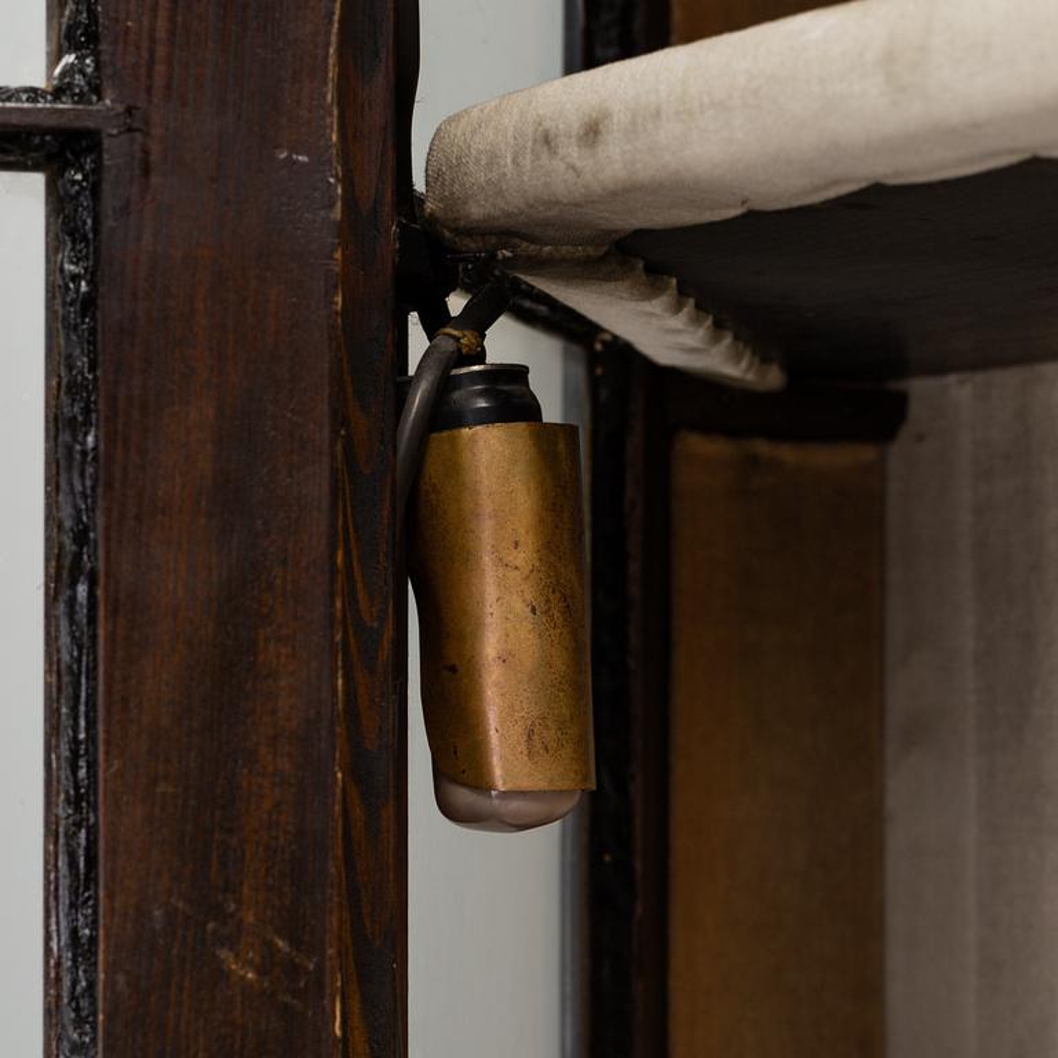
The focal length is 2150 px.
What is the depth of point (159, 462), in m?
0.637
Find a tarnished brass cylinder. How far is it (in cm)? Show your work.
Pixel: (504, 606)
Endpoints: (493, 424), (515, 791)
Apparent size = sqrt((515 - 493)^2 + (791 - 424)^2) = 368 px
Physical size: about 11.5 cm
Depth = focal length * physical size / apparent size = 2150 * 11.5 / 368 = 67.2 cm
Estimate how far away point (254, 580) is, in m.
0.639
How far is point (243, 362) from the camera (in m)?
0.640
